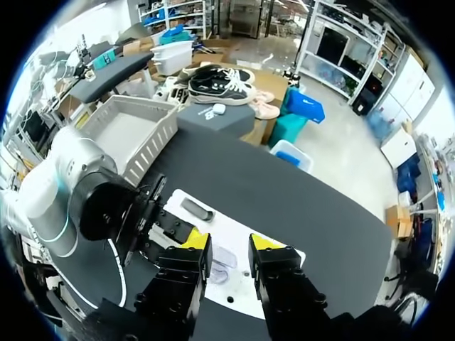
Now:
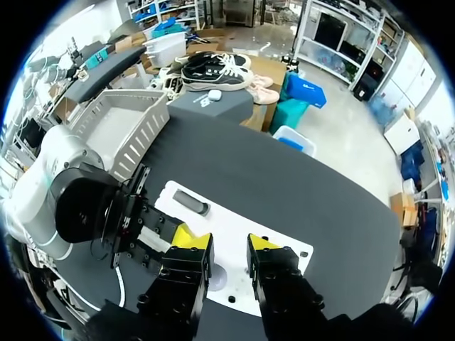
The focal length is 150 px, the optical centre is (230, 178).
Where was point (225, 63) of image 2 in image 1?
[230, 78]
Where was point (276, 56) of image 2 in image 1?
[278, 70]
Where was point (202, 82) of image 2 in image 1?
[207, 95]
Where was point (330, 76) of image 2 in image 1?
[330, 90]
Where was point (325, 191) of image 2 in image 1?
[318, 204]
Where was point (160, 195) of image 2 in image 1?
[167, 202]
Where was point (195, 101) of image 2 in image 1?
[200, 114]
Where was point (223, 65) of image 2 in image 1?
[229, 79]
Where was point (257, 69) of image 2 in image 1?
[260, 84]
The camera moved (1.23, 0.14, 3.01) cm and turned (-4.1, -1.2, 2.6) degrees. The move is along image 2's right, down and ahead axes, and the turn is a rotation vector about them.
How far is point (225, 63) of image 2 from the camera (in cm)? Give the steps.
In image 1: (230, 78)
Lens distortion: too large to triangulate
Estimated depth: about 47.5 cm
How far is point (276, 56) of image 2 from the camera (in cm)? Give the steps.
In image 1: (278, 70)
Lens distortion: too large to triangulate
Estimated depth: about 101.9 cm
